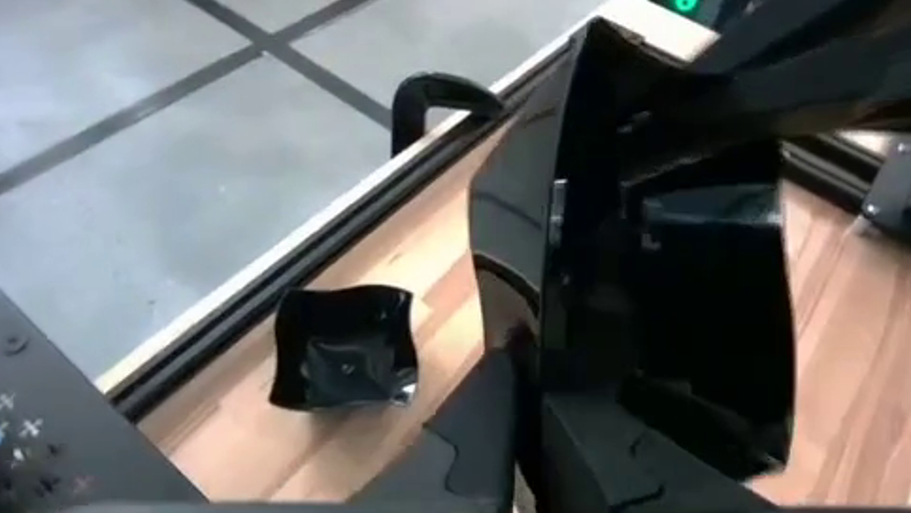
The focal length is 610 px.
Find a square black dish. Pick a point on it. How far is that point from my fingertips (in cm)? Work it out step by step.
Where the fingertips would meet: at (527, 383), depth ≈ 11.0 cm
Square black dish: at (342, 329), depth ≈ 41.4 cm
Ahead = object depth - fingertip depth = 41.4 - 11.0 = 30.4 cm
Right of the fingertips ≈ -9.7 cm
Down from the fingertips ≈ 1.6 cm
Distance = sqrt(ahead^2 + right^2 + down^2) = sqrt(30.4^2 + (-9.7)^2 + 1.6^2) = 32.0 cm
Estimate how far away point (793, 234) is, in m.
0.532
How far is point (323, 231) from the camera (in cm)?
46.1
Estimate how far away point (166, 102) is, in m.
1.842
